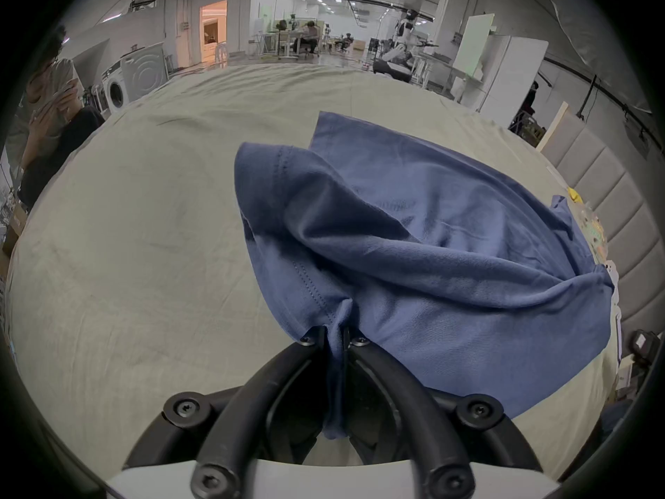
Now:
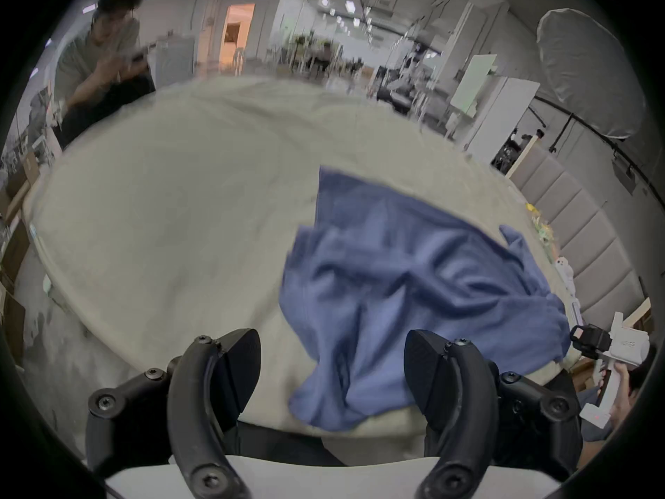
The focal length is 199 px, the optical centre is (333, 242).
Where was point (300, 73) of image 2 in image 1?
[287, 57]
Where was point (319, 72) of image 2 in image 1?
[307, 53]
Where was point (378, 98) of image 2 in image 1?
[375, 70]
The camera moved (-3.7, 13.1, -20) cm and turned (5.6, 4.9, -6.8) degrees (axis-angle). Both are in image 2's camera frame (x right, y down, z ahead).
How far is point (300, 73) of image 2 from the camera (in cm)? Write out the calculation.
In image 1: (287, 57)
Lens distortion: too large to triangulate
Depth by eye ≈ 396.0 cm
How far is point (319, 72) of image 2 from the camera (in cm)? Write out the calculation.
In image 1: (307, 53)
Lens distortion: too large to triangulate
Depth by eye ≈ 428.8 cm
